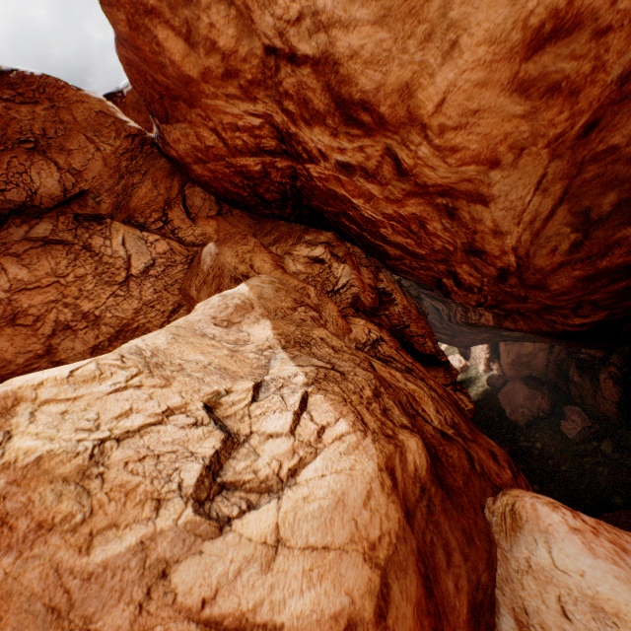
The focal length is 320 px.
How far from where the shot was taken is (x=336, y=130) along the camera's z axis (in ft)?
32.7

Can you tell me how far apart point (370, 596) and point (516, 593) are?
250cm

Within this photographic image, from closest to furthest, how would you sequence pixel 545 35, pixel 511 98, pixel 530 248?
pixel 545 35 → pixel 511 98 → pixel 530 248

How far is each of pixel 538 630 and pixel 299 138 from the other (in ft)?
44.4

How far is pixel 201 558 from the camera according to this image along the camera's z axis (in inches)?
175

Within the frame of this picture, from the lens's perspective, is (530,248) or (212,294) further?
(212,294)

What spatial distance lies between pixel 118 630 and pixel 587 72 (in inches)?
531

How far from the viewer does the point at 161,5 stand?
9148 millimetres

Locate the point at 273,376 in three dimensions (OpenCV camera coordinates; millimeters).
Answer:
(-915, 1324, 6891)

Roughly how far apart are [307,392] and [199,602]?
11.3 ft

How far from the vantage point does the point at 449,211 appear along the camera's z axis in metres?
10.6

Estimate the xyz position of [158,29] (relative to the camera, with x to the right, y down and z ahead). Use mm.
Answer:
(-4848, -8830, 9727)

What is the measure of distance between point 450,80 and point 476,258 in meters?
5.85

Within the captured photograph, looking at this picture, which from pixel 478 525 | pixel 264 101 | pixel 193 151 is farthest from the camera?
pixel 193 151

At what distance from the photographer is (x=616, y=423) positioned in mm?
20531

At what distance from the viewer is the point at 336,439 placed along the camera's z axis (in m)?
5.57

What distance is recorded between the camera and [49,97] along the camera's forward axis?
55.4ft

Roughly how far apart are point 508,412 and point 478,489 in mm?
23313

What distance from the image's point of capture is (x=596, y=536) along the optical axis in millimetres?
4898

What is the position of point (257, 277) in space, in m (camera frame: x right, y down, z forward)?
(-2.19, -1.44, 11.99)

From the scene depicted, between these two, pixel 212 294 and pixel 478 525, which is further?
pixel 212 294

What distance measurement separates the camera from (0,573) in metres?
3.92

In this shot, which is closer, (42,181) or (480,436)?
(480,436)
